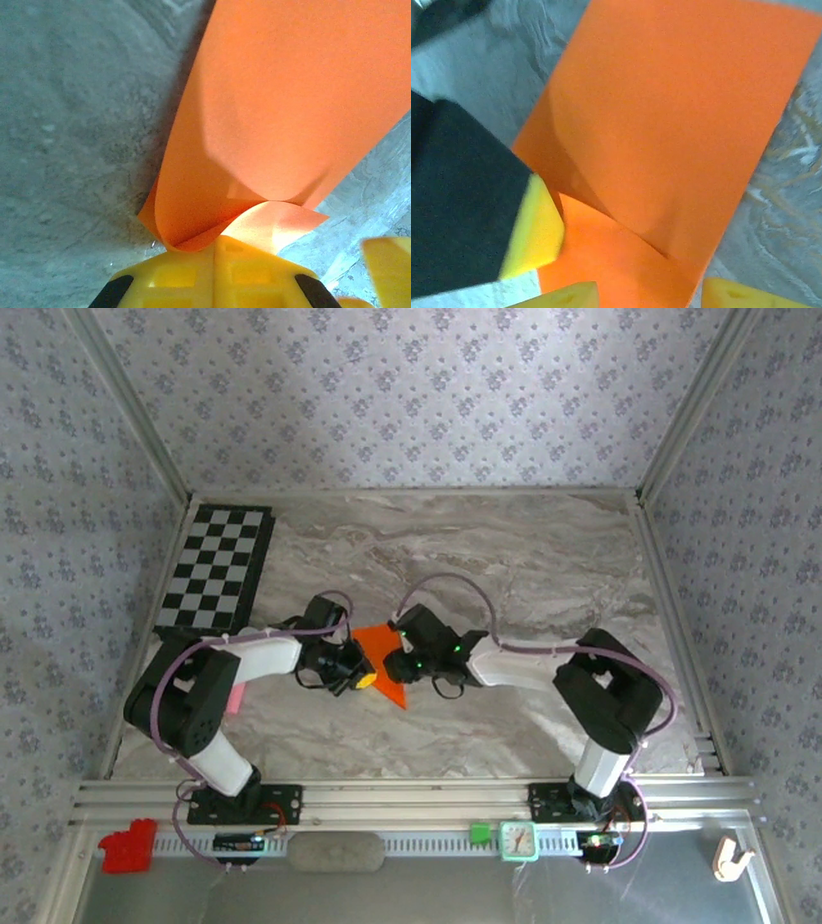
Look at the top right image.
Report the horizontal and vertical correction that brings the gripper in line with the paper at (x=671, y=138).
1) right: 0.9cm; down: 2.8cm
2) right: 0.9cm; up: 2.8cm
2)
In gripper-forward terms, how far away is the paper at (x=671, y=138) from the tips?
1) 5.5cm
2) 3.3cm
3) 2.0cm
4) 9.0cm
1)
